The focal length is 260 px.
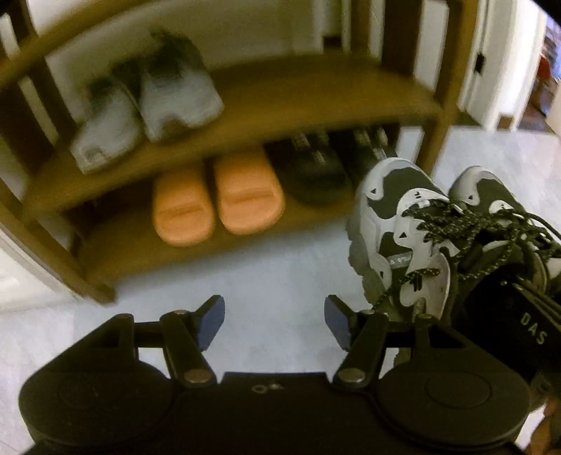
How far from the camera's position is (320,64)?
397mm

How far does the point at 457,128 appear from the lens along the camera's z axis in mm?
773

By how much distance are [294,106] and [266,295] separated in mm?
329

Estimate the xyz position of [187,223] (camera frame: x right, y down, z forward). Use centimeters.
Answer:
(-15.6, -3.2, 43.1)

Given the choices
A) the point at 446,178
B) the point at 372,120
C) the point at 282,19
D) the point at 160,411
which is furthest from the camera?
the point at 446,178

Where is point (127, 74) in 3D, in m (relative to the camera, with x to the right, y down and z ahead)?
(-0.203, -0.226, 0.257)

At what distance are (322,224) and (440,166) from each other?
44.1 cm

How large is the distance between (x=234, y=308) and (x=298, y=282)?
131 millimetres

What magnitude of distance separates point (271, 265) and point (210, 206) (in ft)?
0.545

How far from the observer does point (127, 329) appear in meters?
0.080

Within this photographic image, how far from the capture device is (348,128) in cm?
44.8

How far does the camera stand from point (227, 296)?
0.487 metres

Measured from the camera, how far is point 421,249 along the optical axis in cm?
15.1

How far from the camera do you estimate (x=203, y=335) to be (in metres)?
0.105

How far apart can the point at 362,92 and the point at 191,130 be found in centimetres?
24.6

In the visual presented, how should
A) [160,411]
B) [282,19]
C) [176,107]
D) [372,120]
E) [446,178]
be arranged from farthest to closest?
[446,178] > [282,19] > [372,120] > [176,107] > [160,411]

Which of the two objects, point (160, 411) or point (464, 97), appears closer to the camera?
point (160, 411)

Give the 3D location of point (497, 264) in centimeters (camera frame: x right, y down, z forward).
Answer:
(12.1, 1.2, 10.7)

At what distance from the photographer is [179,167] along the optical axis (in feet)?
1.497

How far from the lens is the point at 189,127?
0.260 m

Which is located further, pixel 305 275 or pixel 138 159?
pixel 305 275

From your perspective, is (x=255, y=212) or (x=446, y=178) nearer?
(x=255, y=212)

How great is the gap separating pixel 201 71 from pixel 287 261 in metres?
0.375
